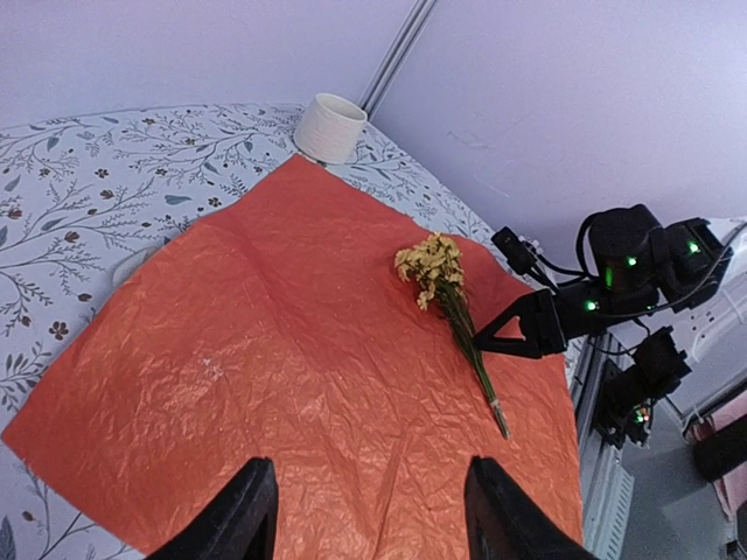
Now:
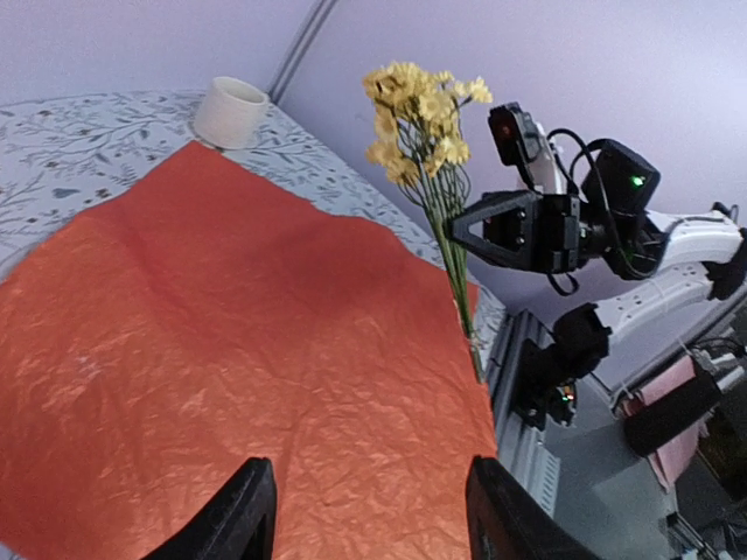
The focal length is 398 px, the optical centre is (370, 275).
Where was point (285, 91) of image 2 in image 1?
[377, 106]
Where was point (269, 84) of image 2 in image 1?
[362, 98]
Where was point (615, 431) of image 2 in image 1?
[685, 454]
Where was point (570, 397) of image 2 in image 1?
[645, 418]
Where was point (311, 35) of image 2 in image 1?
[402, 53]
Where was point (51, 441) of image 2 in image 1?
[172, 439]
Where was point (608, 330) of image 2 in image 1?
[683, 354]
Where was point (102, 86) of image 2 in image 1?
[203, 98]
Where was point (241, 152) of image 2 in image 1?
[341, 166]
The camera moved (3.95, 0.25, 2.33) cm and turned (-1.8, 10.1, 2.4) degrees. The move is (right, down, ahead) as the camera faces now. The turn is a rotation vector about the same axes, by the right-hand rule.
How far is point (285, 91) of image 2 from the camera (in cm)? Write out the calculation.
In image 1: (377, 106)
Lens distortion: too large to triangulate
Estimated depth ≈ 84.6 cm
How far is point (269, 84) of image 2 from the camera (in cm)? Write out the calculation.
In image 1: (362, 98)
Lens distortion: too large to triangulate
Estimated depth ≈ 81.5 cm
